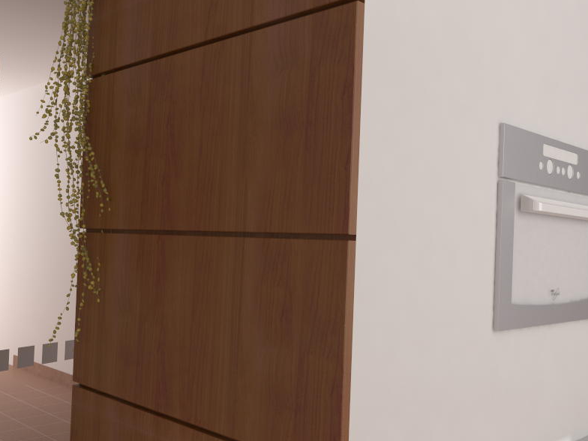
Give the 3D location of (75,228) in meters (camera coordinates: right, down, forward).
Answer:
(-1.73, 0.06, 5.18)

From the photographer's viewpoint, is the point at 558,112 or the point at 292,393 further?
the point at 558,112

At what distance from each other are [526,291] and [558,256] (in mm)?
195

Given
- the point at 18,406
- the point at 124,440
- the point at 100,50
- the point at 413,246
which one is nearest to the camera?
the point at 413,246

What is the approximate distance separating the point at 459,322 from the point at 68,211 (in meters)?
4.46

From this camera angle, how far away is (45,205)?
555 centimetres

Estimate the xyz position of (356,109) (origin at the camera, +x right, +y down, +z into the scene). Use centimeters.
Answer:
(10, -19, 112)

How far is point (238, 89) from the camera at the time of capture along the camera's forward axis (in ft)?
4.32

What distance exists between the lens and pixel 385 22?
1.18m

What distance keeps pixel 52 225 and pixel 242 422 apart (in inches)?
181

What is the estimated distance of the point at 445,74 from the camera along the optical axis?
1.32m

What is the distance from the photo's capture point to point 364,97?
1136mm

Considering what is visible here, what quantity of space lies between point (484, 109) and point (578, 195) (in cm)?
55

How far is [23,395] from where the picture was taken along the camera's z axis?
4764mm

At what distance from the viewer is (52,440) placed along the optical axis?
12.3ft

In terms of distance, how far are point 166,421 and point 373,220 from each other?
25.7 inches

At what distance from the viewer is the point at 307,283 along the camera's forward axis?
3.82 ft

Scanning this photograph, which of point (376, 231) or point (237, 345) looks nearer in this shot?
point (376, 231)

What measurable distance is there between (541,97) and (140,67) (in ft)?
3.16

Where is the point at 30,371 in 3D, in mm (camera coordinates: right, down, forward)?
(-2256, 1293, 5571)

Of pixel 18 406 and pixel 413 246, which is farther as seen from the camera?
pixel 18 406

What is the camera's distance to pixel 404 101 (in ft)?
4.01

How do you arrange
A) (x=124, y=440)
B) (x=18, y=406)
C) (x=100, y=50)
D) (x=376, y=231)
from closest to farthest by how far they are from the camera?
(x=376, y=231)
(x=124, y=440)
(x=100, y=50)
(x=18, y=406)
